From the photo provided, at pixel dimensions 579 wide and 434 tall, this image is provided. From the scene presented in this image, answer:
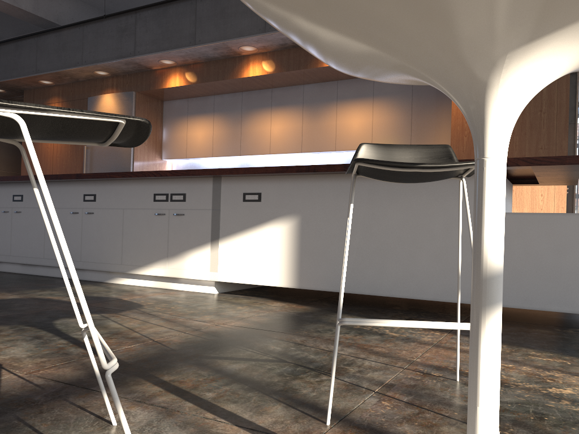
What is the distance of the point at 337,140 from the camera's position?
249 inches

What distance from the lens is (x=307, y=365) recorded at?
6.27 ft

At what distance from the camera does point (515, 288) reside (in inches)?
114

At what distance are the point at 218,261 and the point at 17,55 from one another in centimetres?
609

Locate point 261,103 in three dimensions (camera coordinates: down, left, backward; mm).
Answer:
(-1704, 677, -6861)

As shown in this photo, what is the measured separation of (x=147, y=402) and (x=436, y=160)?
1192 mm

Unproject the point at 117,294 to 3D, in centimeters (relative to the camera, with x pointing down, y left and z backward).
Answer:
(50, 143, -371)

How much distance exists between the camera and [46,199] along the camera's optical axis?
850 mm

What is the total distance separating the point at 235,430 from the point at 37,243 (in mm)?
4329

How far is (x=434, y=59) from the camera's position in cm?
81

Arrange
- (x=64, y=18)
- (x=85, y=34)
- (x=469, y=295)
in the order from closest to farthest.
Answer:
(x=469, y=295) < (x=85, y=34) < (x=64, y=18)

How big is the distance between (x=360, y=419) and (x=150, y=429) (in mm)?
555

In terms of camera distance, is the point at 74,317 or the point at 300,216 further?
the point at 300,216

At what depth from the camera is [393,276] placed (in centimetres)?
322

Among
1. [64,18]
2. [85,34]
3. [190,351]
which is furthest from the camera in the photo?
[64,18]

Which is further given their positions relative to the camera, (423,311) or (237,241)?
(237,241)

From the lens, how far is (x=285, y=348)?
2.18 metres

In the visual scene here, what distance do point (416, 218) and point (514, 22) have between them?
2498 mm

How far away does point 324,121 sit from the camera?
642 centimetres

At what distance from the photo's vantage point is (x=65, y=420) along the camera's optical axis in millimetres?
1308

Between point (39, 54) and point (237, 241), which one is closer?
point (237, 241)

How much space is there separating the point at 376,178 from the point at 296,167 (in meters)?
1.85

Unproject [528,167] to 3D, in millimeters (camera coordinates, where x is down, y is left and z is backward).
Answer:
(-340, -1222, -2813)
